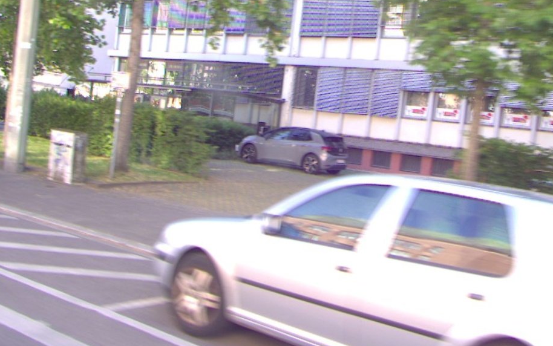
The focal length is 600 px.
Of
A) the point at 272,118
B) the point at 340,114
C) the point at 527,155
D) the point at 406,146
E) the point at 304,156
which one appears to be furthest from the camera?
the point at 272,118

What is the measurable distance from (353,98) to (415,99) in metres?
2.84

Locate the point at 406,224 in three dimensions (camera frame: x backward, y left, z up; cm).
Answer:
(-383, -85, -32)

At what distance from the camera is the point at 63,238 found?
827cm

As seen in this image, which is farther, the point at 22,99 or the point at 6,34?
the point at 6,34

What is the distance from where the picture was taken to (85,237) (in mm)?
8528

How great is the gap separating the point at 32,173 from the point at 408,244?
39.3ft

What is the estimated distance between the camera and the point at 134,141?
690 inches

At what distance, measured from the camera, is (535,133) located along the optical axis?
70.9 ft

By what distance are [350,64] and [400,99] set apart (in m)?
3.00

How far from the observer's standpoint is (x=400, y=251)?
154 inches

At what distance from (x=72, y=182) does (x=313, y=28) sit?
57.3ft

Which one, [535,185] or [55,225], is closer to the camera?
[55,225]

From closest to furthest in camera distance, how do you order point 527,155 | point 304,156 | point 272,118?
point 527,155 < point 304,156 < point 272,118

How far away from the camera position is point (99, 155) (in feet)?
60.4

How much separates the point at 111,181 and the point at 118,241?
212 inches

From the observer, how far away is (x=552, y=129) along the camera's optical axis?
70.2 feet

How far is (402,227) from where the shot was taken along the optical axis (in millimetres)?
3754

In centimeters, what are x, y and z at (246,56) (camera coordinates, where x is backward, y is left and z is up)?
(-3032, 143, 565)

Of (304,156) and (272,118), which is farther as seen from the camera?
(272,118)

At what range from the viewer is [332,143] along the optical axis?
21.2 metres

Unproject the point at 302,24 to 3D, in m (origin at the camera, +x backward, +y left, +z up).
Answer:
(-28.34, -1.32, 6.81)

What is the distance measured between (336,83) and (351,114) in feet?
5.06
